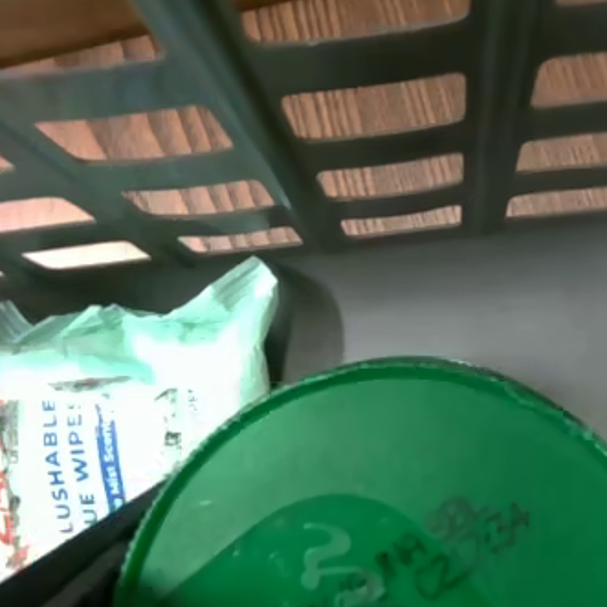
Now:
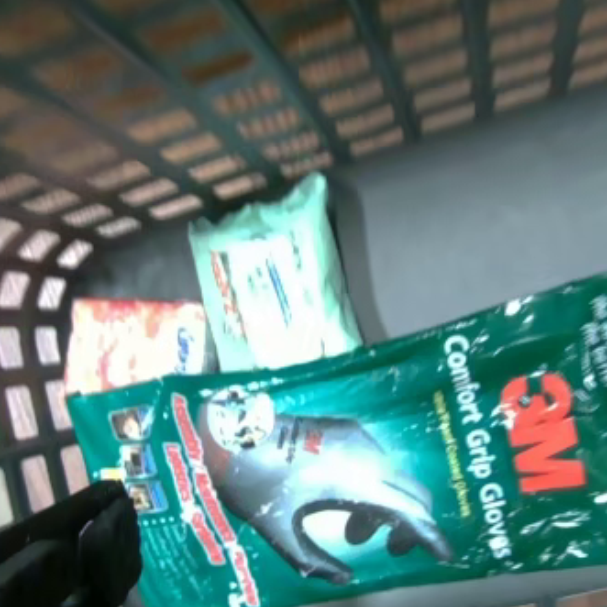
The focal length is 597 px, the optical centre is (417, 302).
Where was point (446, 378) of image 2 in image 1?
out of view
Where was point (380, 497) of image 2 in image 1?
out of view
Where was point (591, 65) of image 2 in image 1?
out of view
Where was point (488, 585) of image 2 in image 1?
out of view
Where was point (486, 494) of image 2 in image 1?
out of view
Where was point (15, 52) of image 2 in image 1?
out of view
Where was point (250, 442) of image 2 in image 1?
out of view
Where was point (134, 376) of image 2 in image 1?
out of view
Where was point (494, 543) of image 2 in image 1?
out of view
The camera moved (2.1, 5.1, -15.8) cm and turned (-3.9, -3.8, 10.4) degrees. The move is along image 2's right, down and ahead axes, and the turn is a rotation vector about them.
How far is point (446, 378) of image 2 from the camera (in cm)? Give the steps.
Same point in image 1: out of view, so can't triangulate
Depth ≈ 25.6 cm
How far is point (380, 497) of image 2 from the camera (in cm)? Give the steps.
Same point in image 1: out of view, so can't triangulate
Depth ≈ 27.2 cm
